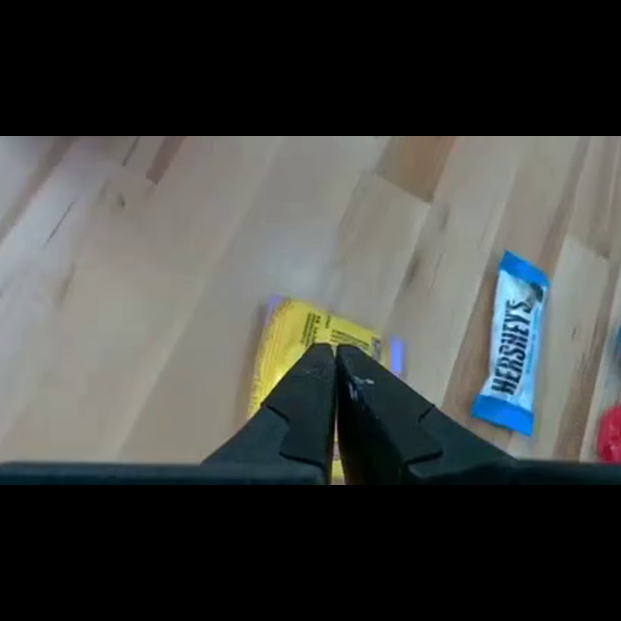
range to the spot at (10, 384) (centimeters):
19.9
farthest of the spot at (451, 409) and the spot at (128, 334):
spot at (451, 409)
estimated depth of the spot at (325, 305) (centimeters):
24.8
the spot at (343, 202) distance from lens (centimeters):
26.1
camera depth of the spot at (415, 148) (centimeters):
28.1
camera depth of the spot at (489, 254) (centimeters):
28.3
